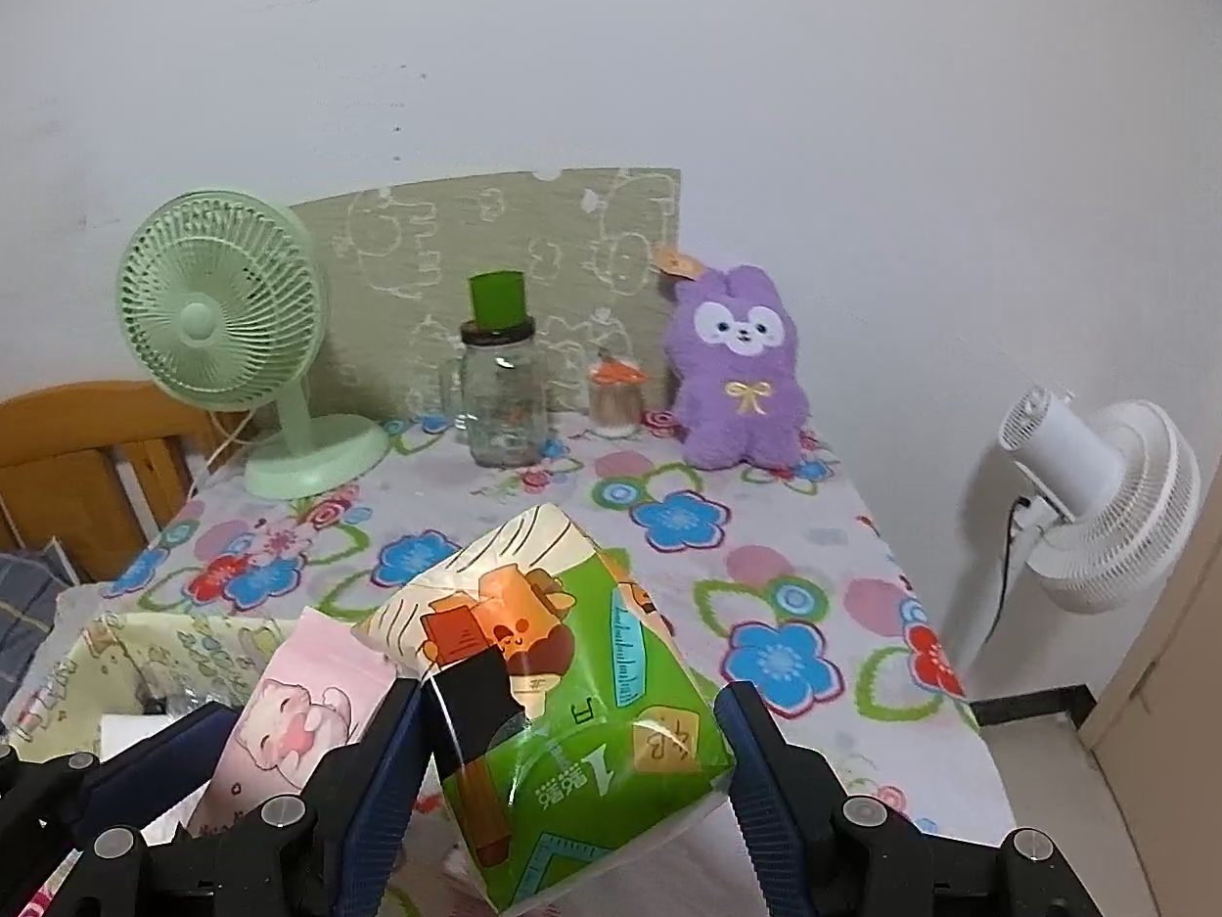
### I need the width of the green packet at pixel <608, 756>. Report lengths in inches.
1.8

### Depth to the white floor fan at pixel <1080, 526>, please. Report lengths in inches.
20.5

### Please compare the mint-green fan at pixel <222, 300> and the green packet at pixel <608, 756> and say which is nearer to the camera.
green packet

